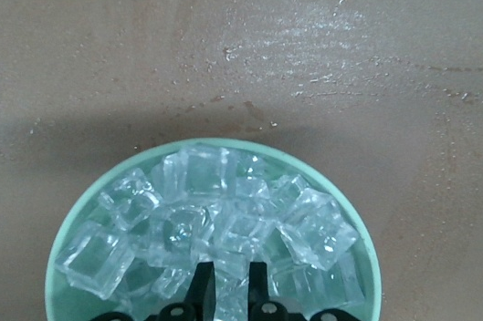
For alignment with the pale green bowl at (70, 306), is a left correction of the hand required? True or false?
True.
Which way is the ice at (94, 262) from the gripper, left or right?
Left.
